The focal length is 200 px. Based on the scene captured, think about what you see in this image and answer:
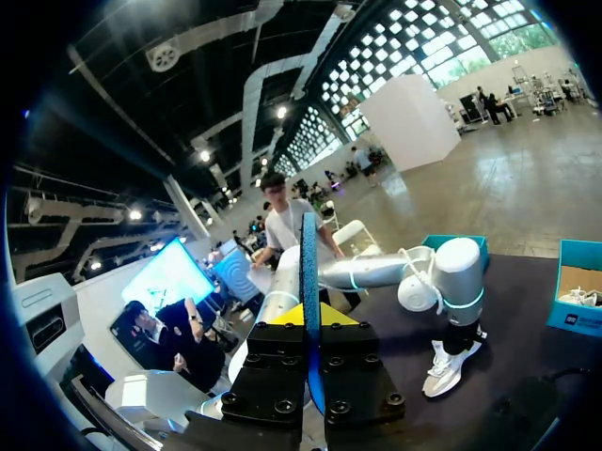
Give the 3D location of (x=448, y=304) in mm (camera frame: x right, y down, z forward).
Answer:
(280, 155, 324)

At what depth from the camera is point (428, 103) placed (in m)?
4.340

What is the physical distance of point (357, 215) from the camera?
5.040 m

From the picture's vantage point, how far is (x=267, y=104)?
5898mm

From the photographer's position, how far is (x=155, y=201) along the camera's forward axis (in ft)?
17.202

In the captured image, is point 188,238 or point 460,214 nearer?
point 460,214

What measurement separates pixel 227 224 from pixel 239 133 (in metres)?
3.439

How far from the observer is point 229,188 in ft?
24.139

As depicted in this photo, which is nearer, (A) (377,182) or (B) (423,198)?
(B) (423,198)

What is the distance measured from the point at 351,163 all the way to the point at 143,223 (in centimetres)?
834.6

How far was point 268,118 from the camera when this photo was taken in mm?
6571

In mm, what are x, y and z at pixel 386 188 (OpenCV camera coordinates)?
(2128, -1262, 5504)

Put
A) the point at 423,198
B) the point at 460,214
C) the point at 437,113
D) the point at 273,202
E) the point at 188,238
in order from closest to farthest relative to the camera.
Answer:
the point at 273,202, the point at 460,214, the point at 423,198, the point at 437,113, the point at 188,238

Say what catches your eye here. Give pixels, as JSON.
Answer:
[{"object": "insole", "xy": [309, 263]}]

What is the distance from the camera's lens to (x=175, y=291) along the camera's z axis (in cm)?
159.1

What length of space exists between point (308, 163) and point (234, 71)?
4.764 metres

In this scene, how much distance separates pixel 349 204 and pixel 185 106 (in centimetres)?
573.1

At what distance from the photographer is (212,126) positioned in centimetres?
522.1
